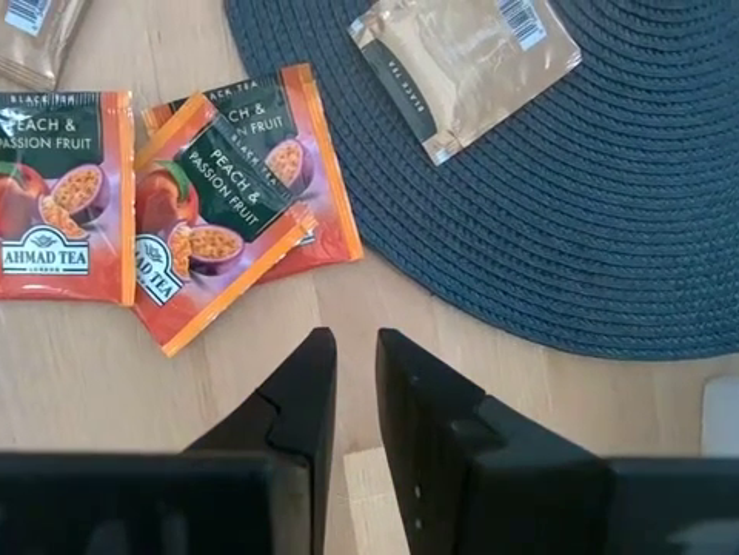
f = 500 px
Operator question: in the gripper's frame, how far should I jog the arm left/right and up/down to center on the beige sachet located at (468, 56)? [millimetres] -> Right: 51 mm / up: 68 mm
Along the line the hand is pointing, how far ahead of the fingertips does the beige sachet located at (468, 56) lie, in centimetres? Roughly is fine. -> 12 cm
